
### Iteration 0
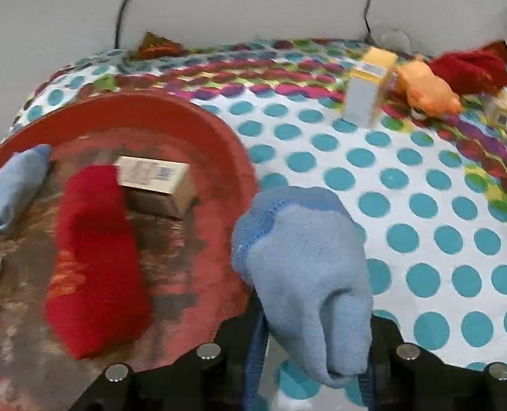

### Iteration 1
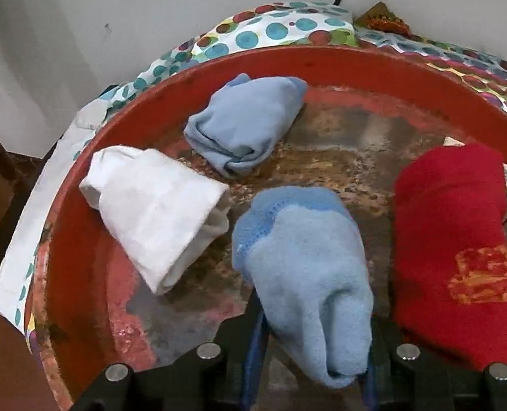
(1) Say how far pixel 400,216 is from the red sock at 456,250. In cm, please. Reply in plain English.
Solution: Best guess: 4.3 cm.
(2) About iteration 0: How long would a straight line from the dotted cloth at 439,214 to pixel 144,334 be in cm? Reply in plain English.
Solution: About 21.8 cm.
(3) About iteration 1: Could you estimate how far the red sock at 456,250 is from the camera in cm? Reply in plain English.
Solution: The red sock at 456,250 sits about 10.5 cm away.
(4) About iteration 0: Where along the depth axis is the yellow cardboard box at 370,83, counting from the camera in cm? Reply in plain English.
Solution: 23.1 cm from the camera.
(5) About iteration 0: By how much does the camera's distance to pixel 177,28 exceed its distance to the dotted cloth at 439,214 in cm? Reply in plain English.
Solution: It's 19.7 cm deeper.
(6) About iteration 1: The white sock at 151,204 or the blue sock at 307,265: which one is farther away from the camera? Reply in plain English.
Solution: The white sock is more distant.
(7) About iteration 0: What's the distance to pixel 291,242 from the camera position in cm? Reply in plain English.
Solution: That's 8.9 cm.
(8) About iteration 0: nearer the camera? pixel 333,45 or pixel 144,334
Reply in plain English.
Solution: Closer: pixel 144,334
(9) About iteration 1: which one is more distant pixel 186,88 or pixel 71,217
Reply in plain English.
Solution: Pixel 186,88.
